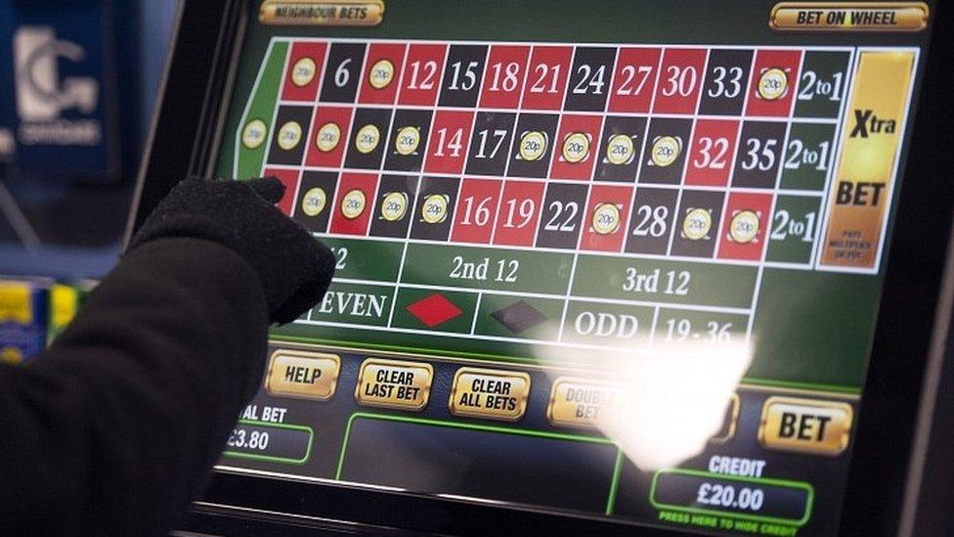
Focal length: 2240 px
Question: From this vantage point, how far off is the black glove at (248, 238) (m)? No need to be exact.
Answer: approx. 1.45 m

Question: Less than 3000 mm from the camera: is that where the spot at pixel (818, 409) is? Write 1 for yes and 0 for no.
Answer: 1

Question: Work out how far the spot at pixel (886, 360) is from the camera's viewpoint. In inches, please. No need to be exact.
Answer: approx. 58 in

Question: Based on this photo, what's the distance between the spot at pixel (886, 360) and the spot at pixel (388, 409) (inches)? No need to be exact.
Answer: approx. 14 in

